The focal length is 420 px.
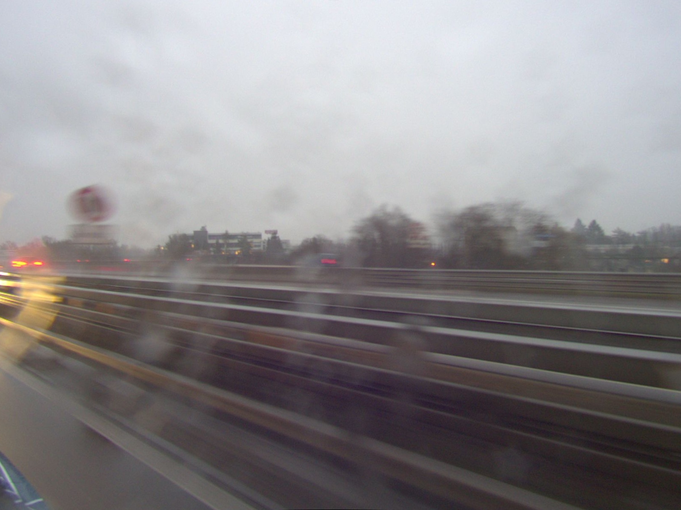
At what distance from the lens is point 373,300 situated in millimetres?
4739

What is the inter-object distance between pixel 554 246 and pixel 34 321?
30977 millimetres

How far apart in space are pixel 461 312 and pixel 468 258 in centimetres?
3249

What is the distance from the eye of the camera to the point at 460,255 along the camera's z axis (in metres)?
35.6

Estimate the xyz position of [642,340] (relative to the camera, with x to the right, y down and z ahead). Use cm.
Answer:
(243, 67, 345)

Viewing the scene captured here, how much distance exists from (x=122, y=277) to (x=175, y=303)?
1410mm

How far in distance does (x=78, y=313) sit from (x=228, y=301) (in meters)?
5.19

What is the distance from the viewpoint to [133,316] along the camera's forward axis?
958 cm

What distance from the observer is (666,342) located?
11.1 feet

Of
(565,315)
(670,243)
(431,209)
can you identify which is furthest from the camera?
(431,209)

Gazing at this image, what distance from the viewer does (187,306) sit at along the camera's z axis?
25.9 feet

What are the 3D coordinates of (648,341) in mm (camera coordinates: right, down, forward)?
(2472, 672, 3432)

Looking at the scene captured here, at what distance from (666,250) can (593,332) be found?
15.7m

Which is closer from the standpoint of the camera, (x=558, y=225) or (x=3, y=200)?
(x=3, y=200)

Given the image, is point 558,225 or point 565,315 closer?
point 565,315

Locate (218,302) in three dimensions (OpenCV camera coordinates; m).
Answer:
(-2.14, 0.81, 7.39)

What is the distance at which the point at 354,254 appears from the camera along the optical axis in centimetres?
4428

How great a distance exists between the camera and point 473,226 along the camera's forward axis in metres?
34.1

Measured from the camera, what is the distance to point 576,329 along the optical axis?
12.1 ft

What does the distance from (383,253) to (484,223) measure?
10942 millimetres

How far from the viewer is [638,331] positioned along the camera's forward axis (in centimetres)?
327

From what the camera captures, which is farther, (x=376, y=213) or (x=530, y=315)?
(x=376, y=213)

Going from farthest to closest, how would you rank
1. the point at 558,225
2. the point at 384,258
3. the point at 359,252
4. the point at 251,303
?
the point at 384,258
the point at 359,252
the point at 558,225
the point at 251,303
